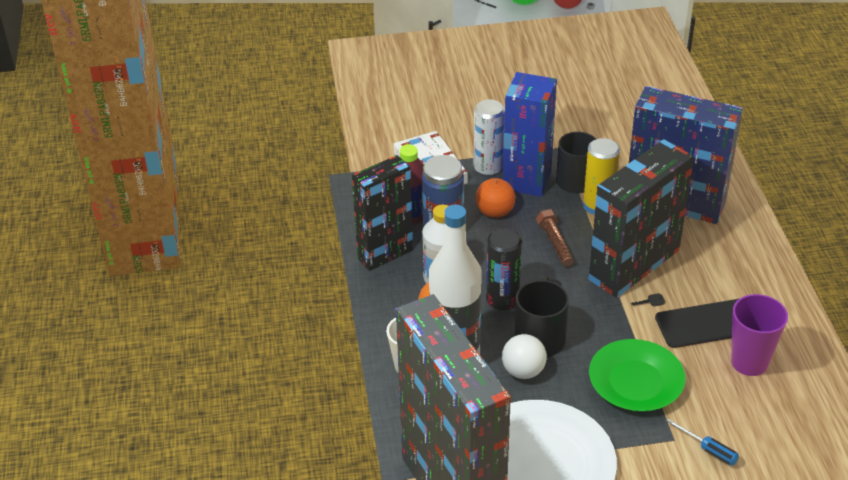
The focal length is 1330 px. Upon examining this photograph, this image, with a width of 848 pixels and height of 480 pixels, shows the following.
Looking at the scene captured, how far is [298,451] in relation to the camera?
3.03 meters

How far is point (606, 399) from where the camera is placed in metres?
1.95

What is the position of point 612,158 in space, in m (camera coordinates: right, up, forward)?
(0.311, 0.135, 2.190)

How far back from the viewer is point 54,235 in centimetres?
358.2

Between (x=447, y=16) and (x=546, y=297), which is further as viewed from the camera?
(x=447, y=16)

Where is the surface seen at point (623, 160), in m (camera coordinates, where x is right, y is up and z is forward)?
(0.359, 0.143, 2.388)

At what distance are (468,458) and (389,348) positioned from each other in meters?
0.46

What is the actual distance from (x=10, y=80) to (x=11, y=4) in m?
0.27

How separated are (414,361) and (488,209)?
0.60 metres

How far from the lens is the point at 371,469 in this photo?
2986 mm

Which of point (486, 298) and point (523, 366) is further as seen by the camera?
point (486, 298)

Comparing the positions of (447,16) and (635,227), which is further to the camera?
(447,16)

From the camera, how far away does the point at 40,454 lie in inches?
119.43

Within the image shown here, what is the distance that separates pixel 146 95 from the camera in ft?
10.16

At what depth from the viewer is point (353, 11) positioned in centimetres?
436.7

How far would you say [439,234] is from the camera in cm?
208.2

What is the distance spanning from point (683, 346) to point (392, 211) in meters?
0.51

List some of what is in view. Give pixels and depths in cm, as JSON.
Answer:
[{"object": "box", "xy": [383, 212], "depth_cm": 212.3}]
